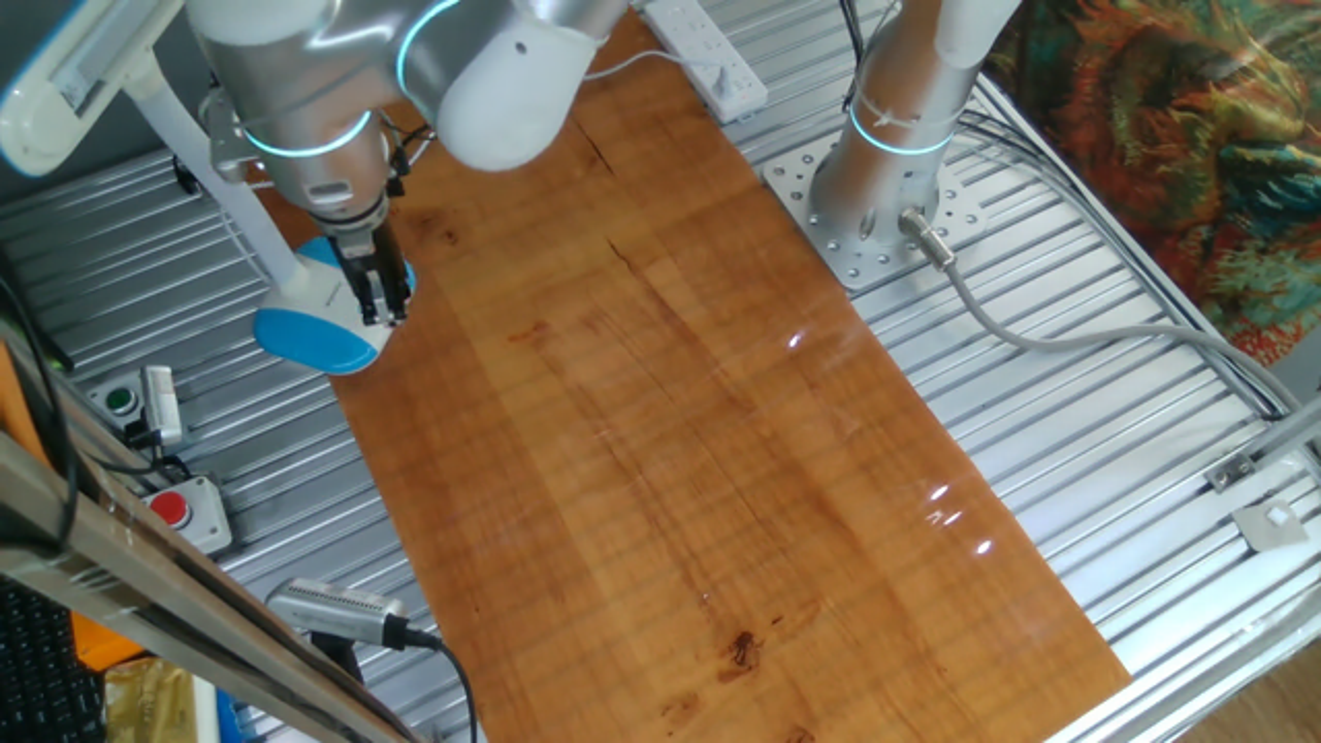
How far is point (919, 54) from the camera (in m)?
0.962
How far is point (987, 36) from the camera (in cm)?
94.5
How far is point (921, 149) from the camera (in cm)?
107.8
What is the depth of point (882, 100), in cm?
103.3
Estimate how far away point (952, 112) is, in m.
1.037
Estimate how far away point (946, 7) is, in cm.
88.8
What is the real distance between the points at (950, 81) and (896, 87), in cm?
5.5
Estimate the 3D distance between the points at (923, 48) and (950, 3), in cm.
7.4
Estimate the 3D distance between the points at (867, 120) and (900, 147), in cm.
4.8
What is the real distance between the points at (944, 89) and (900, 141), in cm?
8.4
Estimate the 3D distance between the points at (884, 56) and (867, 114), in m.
0.078
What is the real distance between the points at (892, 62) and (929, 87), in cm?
4.7
